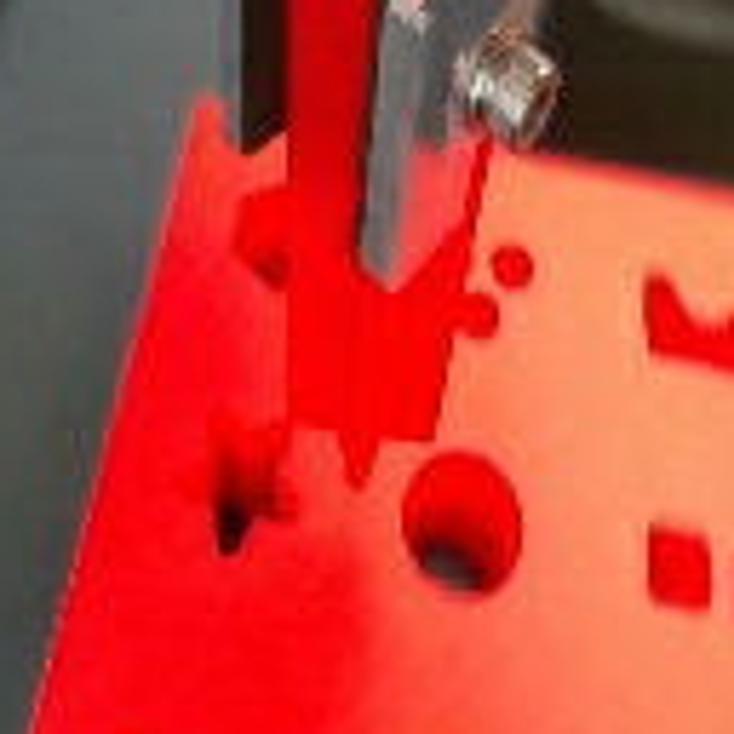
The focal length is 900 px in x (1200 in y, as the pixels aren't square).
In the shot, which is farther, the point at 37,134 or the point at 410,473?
the point at 37,134

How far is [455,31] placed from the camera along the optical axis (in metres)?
0.117

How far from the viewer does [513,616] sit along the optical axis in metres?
0.259

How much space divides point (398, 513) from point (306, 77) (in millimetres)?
145

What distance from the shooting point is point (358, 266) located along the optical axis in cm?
16.1

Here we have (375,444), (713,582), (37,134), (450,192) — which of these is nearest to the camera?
(450,192)

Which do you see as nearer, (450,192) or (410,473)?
(450,192)

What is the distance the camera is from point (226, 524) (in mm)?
300

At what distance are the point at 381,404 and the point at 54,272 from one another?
0.705 ft

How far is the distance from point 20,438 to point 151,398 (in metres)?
0.077

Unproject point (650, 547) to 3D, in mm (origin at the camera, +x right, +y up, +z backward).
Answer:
(85, -41, -280)

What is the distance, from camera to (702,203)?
0.330 meters

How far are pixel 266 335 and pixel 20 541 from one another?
0.106 m

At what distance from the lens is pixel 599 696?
0.827 ft

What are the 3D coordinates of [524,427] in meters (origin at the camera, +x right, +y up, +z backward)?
(0.048, -0.014, -0.285)

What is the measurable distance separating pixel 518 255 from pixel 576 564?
0.286 feet

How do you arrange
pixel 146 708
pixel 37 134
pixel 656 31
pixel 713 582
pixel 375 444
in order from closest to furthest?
pixel 375 444 → pixel 146 708 → pixel 713 582 → pixel 656 31 → pixel 37 134

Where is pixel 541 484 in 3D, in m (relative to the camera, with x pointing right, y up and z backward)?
(0.052, -0.027, -0.278)

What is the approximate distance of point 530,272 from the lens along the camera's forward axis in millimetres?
314

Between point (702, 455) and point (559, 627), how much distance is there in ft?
0.215

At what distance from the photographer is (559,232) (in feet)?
1.046

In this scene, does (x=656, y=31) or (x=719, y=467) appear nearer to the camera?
(x=719, y=467)

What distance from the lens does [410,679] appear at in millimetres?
249
